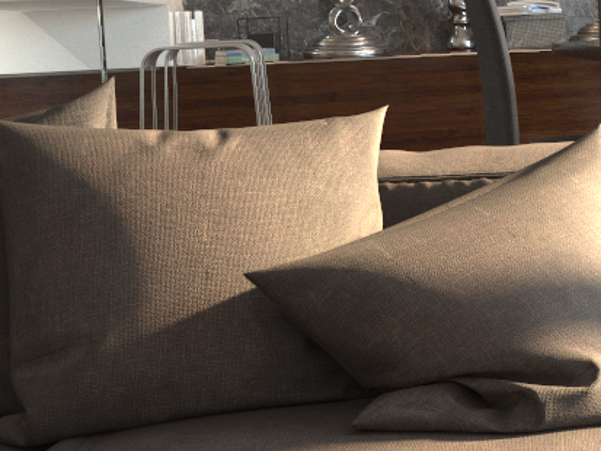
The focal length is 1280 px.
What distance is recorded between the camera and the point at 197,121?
5874 mm

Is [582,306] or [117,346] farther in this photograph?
[117,346]

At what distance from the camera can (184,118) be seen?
19.3ft

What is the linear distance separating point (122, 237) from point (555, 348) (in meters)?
0.50

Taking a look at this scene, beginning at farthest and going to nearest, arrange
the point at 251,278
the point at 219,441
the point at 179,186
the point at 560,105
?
1. the point at 560,105
2. the point at 179,186
3. the point at 251,278
4. the point at 219,441

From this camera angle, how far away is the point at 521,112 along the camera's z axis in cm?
586

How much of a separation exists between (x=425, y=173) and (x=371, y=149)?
0.34 ft

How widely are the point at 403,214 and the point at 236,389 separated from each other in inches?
13.5

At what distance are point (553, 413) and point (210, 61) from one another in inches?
201

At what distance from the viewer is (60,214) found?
152cm

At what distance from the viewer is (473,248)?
1.40m

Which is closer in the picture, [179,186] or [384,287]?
[384,287]

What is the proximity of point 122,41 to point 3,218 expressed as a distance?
4322 mm

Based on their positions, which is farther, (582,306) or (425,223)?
(425,223)

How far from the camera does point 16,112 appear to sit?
5.87 metres

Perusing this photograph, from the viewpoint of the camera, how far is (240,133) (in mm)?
1602

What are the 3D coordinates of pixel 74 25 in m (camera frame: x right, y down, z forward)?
(-0.98, -0.88, 5.81)

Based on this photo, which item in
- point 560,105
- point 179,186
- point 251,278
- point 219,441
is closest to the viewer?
point 219,441

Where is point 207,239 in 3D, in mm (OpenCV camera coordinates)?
(-102, 14, 1489)

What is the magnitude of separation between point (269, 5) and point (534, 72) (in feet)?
4.75

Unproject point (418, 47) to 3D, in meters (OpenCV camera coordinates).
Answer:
(0.60, -0.91, 6.51)

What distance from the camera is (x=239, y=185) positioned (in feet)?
5.03

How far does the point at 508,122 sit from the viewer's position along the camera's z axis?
3313mm
